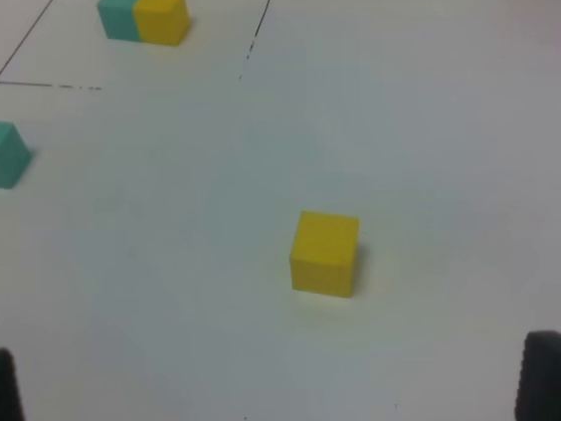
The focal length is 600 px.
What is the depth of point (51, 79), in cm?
58.8
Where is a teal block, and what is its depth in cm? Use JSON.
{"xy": [115, 4], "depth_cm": 58.1}
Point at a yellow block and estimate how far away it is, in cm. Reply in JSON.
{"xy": [159, 12], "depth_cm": 56.7}
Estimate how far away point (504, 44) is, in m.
0.554
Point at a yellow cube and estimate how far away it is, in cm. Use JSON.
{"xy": [325, 243], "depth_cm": 39.0}
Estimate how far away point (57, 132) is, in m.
0.538
